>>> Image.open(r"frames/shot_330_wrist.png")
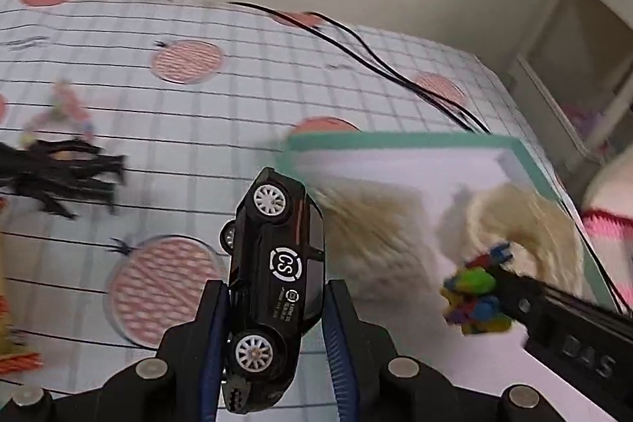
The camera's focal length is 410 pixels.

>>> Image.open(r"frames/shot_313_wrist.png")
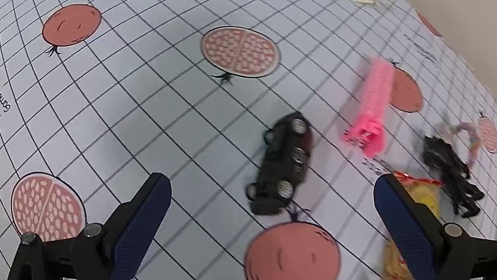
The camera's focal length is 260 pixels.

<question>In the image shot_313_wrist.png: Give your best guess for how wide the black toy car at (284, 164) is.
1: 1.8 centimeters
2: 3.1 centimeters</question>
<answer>2: 3.1 centimeters</answer>
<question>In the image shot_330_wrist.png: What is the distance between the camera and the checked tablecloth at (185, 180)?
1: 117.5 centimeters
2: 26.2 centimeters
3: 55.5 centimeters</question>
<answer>2: 26.2 centimeters</answer>
